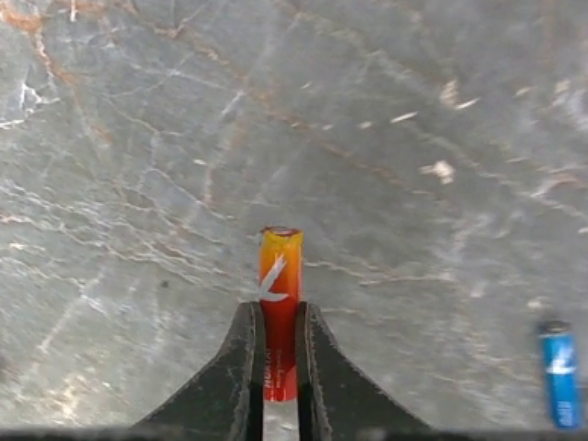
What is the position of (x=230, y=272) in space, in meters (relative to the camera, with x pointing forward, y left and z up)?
(0.188, 0.020, -0.017)

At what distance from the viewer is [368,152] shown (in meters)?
0.192

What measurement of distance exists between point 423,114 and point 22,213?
127 mm

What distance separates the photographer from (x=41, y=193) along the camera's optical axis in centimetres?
17.0

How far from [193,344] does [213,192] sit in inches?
1.95

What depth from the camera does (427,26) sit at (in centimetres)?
18.9

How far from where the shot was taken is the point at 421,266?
8.05 inches

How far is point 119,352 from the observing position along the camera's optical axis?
0.184m

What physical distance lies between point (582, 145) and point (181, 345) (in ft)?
0.509

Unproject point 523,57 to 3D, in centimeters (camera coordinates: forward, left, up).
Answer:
(19.9, -7.6, 5.4)

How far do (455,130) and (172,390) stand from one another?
0.126m

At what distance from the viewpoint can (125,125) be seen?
0.172 meters

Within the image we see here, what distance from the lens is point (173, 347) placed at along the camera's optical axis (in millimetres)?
188

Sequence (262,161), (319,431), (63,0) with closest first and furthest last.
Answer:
(319,431) < (63,0) < (262,161)

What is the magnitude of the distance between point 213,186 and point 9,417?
95mm

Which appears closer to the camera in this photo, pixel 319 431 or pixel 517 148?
pixel 319 431

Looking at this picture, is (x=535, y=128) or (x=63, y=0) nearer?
(x=63, y=0)

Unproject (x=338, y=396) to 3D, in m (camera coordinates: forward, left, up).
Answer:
(0.088, -0.007, -0.026)

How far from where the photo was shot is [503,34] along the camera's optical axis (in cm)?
19.6

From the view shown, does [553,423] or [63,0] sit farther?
[553,423]

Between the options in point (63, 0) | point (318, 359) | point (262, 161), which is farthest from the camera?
point (262, 161)

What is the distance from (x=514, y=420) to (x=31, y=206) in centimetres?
18.9

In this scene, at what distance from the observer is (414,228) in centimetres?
20.1
